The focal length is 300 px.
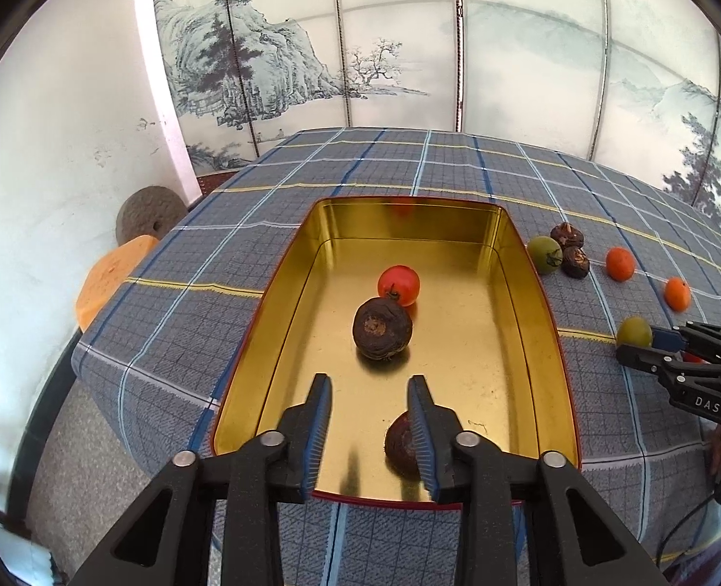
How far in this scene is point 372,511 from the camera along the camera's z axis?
13.0 cm

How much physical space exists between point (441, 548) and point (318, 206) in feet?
0.906

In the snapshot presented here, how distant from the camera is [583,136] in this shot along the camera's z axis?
0.683 m

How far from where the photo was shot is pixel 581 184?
399 mm

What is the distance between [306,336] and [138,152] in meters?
1.651

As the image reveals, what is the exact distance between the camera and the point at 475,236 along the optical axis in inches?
10.52

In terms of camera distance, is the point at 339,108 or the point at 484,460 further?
the point at 339,108

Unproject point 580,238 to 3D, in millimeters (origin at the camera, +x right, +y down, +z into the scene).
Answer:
(233, -61, 247)

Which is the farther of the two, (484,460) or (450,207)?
(450,207)

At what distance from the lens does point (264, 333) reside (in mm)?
182

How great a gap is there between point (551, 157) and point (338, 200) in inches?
20.86

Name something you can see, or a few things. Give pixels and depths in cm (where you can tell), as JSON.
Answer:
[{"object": "orange stool", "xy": [112, 277]}, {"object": "gold-lined red toffee tin", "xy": [534, 287], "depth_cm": 17.3}, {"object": "red tomato", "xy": [400, 285], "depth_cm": 21.0}, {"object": "dark wrinkled fruit", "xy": [400, 444], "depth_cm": 13.3}]

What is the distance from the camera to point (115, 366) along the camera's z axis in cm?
20.3

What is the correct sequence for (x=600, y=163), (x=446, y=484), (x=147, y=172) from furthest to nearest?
(x=147, y=172)
(x=600, y=163)
(x=446, y=484)

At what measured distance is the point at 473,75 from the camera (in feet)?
2.273

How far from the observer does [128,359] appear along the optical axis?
20.9 cm

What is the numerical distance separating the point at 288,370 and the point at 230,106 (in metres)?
1.457

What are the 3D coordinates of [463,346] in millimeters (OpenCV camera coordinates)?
(73, 38, 199)
